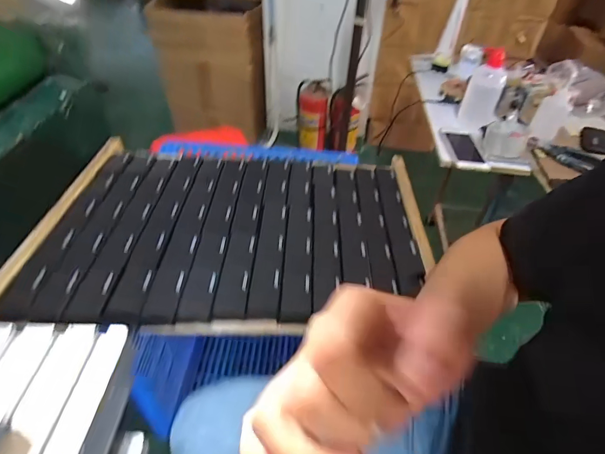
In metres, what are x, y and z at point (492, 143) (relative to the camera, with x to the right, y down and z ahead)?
(0.419, -0.185, 0.754)

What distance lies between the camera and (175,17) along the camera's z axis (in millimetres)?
1455

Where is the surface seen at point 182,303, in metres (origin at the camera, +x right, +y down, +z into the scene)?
(-0.152, 0.096, 0.500)

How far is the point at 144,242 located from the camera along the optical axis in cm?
57.4

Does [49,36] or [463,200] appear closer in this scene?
[49,36]

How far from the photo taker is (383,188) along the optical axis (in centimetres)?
68.9

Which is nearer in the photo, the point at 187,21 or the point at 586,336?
the point at 586,336

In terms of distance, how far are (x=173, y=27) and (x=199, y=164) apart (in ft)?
3.60

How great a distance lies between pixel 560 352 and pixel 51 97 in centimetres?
128.8

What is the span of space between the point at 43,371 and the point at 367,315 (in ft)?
0.81

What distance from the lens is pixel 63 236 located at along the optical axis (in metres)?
0.57

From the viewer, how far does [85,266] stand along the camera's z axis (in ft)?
1.77

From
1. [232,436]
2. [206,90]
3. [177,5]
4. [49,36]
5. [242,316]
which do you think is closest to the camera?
[232,436]

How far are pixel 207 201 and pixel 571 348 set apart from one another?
544mm

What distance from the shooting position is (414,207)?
635mm

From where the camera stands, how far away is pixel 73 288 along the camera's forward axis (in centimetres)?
50.8

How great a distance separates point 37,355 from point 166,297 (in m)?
0.21

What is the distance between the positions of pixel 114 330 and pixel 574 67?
4.185ft

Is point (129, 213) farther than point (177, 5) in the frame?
No

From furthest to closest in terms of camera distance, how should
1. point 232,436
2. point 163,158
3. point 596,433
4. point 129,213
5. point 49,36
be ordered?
point 49,36, point 163,158, point 129,213, point 232,436, point 596,433

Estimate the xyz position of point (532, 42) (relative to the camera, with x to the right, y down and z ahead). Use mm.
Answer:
(1096, -882, 1578)

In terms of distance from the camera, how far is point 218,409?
0.43 metres

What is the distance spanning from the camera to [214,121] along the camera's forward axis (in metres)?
1.98
